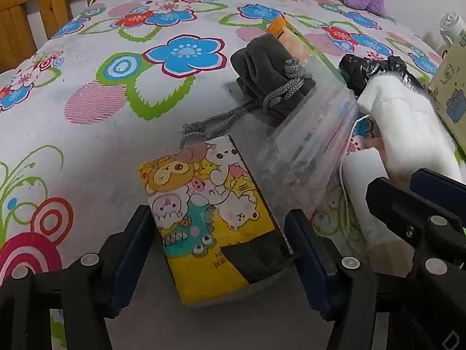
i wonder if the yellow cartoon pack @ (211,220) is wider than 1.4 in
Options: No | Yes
Yes
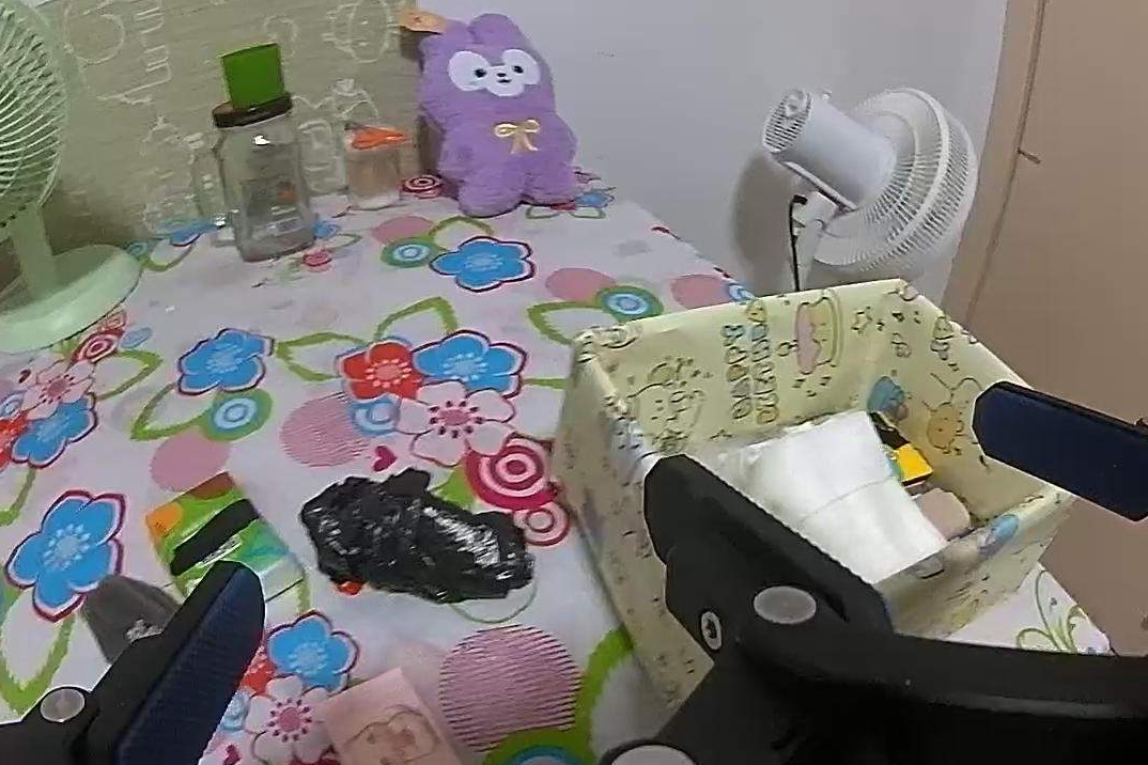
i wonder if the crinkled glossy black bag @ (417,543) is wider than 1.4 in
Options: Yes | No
Yes
